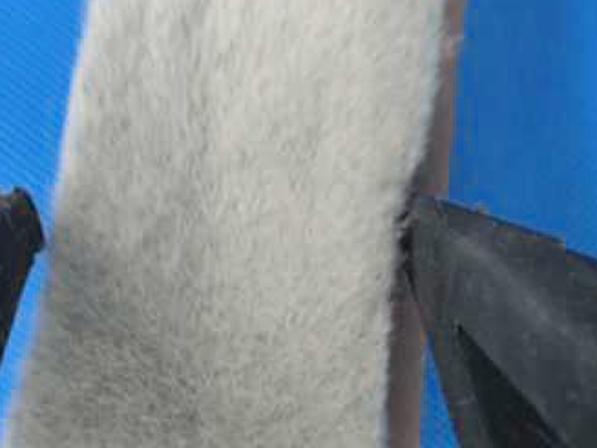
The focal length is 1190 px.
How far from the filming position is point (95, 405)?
0.550 ft

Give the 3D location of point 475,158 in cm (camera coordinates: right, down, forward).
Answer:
(3.1, -1.2, 20.9)

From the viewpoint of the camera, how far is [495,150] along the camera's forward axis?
0.209m

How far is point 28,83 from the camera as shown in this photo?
20.7cm

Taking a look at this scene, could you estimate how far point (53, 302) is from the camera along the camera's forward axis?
0.549 ft

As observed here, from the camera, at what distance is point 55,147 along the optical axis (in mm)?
206

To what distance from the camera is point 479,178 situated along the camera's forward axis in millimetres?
209

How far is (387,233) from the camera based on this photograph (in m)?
0.165

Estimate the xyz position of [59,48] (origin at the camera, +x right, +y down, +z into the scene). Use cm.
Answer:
(-4.2, -3.1, 20.8)

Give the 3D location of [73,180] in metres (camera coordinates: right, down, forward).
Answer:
(-0.032, -0.006, 0.167)

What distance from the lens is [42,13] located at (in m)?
0.209

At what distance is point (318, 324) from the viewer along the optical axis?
0.166 meters
